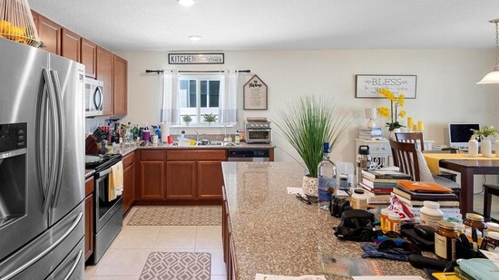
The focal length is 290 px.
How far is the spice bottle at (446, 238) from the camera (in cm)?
97.5
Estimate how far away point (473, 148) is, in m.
3.261
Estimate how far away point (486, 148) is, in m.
3.176
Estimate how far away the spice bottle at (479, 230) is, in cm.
107.8
